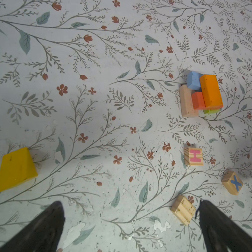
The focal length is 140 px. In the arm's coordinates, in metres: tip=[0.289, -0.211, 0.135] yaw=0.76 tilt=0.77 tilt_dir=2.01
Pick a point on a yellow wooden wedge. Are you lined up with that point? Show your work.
Yellow wooden wedge: at (15, 169)
Spot straight below the gripper: (106, 185)
Error right in the picture ≈ -0.108 m
Error up in the picture ≈ 0.023 m
Picture right, in the arm's axes = (cos(yaw), sin(yaw)) = (cos(0.76), sin(0.76)) = (0.725, 0.689)
Picture up, in the arm's axes = (-sin(yaw), cos(yaw)) = (-0.689, 0.725)
Move = error right × picture right + error up × picture up = -0.108 × (0.725, 0.689) + 0.023 × (-0.689, 0.725) = (-0.094, -0.058) m
Target = tip + move = (0.289, -0.211) + (-0.094, -0.058) = (0.195, -0.269) m
Distance to move = √((-0.094)² + (-0.058)²) = 0.110 m
Lined up (within 0.02 m)? 0.110 ≥ 0.02, so no
